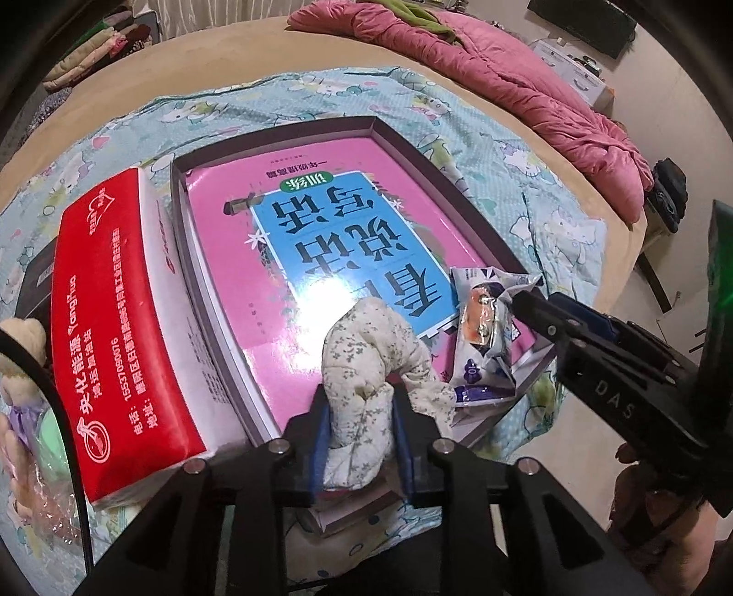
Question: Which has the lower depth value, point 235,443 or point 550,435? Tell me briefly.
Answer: That would be point 235,443.

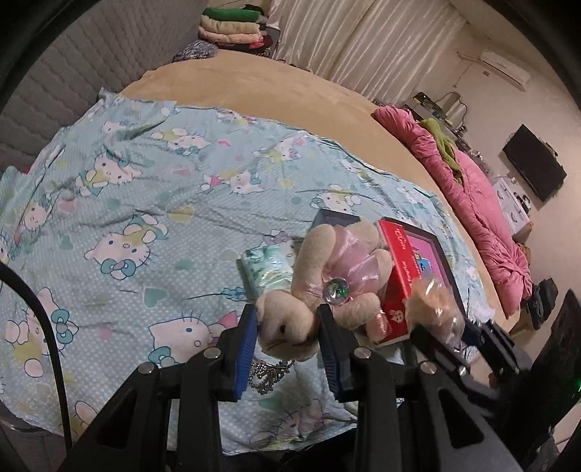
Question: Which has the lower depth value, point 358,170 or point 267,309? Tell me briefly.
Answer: That would be point 267,309.

